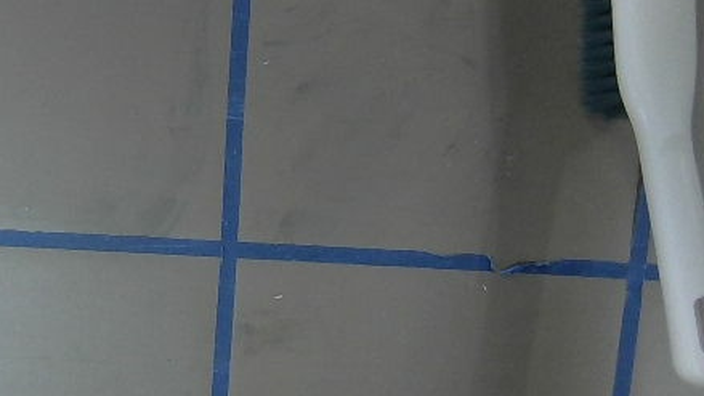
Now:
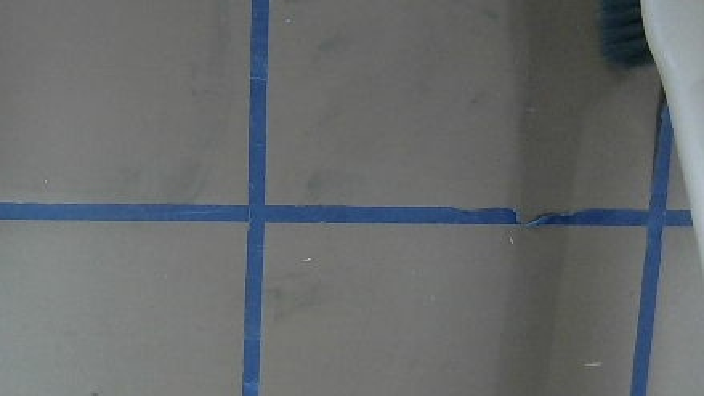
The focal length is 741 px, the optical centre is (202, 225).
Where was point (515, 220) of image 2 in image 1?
[489, 267]
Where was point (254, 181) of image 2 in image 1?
[227, 218]
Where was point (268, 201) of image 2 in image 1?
[241, 237]
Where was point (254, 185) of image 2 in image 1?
[227, 221]
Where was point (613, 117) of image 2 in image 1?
[593, 168]
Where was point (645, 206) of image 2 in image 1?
[625, 258]
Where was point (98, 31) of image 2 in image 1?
[81, 67]
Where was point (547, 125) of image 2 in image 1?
[524, 174]
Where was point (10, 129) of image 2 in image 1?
out of view
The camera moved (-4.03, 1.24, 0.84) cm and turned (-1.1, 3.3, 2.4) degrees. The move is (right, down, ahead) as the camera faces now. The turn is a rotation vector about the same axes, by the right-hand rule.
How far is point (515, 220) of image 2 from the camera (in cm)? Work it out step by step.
Match in image 1: (489, 267)
Lens distortion: small
Corrected for the turn = (489, 267) rotated by (1.1, -3.3, -2.4) degrees = (442, 241)
Shift in x = 442 − 515 = -73 px
Pixels from centre = 442 − 202 = 240 px
Depth = (focal length × move right − pixels from centre × move ahead) / shift = (741 × (-4.03) − 240 × 0.84) / (-73) = (-2986.23 − 201.6) / (-73) = -3187.83 / (-73) = 43.7 cm
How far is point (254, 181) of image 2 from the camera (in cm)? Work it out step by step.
Match in image 1: (227, 218)
Lens distortion: small
Corrected for the turn = (227, 218) rotated by (1.1, -3.3, -2.4) degrees = (184, 204)
Shift in x = 184 − 254 = -70 px
Pixels from centre = 184 − 202 = -18 px
Depth = (focal length × move right − pixels from centre × move ahead) / shift = (741 × (-4.03) − (-18) × 0.84) / (-70) = (-2986.23 − (-15.12)) / (-70) = -2971.11 / (-70) = 42.4 cm
